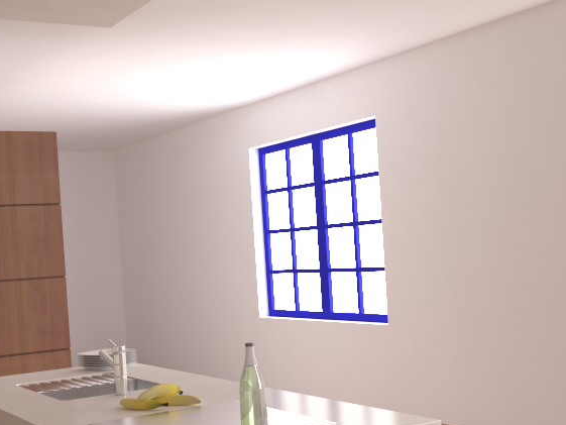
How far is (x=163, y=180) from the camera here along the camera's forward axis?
9.05m

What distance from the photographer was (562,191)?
190 inches

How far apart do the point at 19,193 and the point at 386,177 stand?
8.11 ft

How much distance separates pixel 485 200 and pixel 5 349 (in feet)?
9.36

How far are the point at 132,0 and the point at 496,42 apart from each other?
7.64 ft

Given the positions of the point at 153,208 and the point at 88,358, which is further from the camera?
the point at 153,208

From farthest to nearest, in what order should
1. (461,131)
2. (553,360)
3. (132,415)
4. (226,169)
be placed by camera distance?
(226,169)
(461,131)
(553,360)
(132,415)

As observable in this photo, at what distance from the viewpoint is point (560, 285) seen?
15.9ft

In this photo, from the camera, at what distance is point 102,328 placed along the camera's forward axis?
9.92 meters

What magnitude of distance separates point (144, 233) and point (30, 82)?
3.66 m

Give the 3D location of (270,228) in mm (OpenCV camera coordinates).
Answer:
(-105, 140, 7666)

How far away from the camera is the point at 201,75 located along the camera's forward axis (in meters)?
6.17

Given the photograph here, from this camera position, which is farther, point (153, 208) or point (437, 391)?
point (153, 208)

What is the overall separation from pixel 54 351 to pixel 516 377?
8.58 ft

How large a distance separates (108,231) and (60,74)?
4.38m

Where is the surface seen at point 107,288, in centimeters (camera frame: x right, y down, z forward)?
(-197, 85, 998)

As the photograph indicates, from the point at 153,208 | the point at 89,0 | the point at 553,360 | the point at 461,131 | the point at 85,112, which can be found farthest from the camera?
the point at 153,208

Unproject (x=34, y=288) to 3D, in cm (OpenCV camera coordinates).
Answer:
(-135, 41, 481)

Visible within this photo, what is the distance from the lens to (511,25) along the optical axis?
5.12 m

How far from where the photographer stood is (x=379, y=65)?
20.0 ft

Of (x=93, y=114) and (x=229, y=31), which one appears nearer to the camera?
(x=229, y=31)

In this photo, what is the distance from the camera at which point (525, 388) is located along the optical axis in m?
5.08

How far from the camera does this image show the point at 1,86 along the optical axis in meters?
6.08
